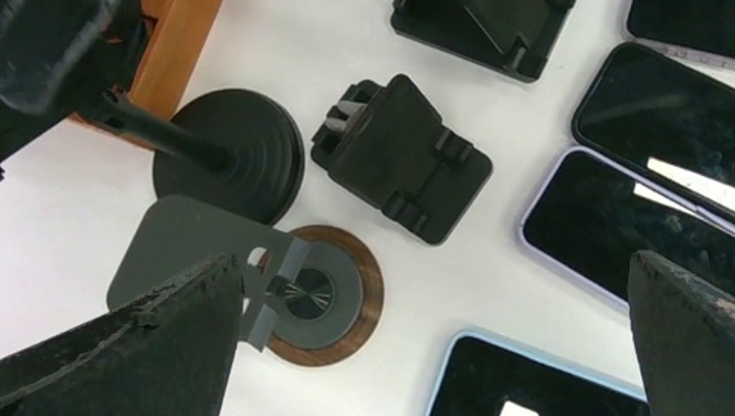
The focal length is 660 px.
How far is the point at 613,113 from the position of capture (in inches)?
16.08

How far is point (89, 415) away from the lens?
8.9 centimetres

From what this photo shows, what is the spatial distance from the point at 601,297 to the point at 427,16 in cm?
22.3

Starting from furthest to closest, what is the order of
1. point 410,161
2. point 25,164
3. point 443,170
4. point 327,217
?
1. point 25,164
2. point 327,217
3. point 443,170
4. point 410,161

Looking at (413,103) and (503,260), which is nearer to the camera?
(413,103)

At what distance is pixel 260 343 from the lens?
39.1 cm

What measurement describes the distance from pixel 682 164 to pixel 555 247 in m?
0.094

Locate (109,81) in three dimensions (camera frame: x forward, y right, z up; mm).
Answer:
(298, -111, 55)

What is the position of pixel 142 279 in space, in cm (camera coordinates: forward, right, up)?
(33.7, -10.8, -3.4)

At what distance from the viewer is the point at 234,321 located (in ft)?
0.481

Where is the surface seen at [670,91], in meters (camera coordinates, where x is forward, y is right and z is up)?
(0.399, 0.193, 0.074)

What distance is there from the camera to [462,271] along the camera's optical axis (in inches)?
16.89

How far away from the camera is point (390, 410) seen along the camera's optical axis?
1.406ft

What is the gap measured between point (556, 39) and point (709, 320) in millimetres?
366

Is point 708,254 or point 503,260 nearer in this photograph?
point 708,254

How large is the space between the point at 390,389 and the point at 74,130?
12.42 inches

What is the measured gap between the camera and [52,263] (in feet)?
1.705

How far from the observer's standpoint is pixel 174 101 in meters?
0.508

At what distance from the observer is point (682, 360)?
0.109 metres

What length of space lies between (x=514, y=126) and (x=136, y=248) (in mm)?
244

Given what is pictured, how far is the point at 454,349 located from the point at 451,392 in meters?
0.026

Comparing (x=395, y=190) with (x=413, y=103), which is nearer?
(x=413, y=103)

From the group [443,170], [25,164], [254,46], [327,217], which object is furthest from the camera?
[25,164]
